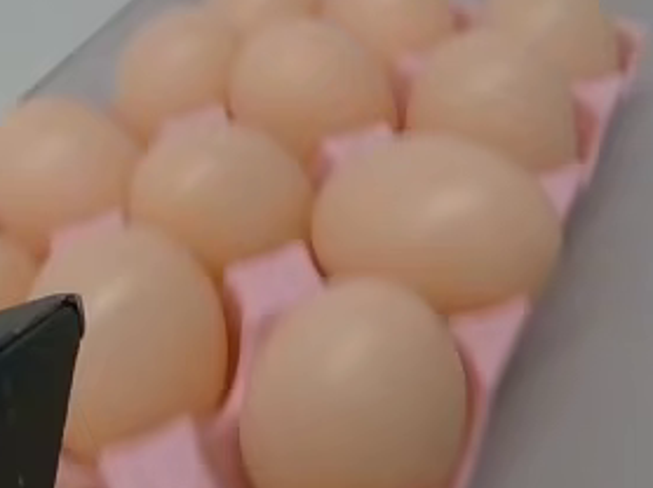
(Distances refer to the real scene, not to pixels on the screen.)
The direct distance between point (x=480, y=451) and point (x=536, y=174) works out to 6.1 cm.
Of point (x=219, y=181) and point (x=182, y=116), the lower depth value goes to point (x=219, y=181).
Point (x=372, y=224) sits 17.6 cm from the camera.
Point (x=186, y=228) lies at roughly 18.4 cm from the camera.
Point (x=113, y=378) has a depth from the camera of 16.1 cm.
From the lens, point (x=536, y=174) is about 20.3 cm away.
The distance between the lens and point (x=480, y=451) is 18.6 cm.
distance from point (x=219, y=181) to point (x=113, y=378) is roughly 4.8 cm
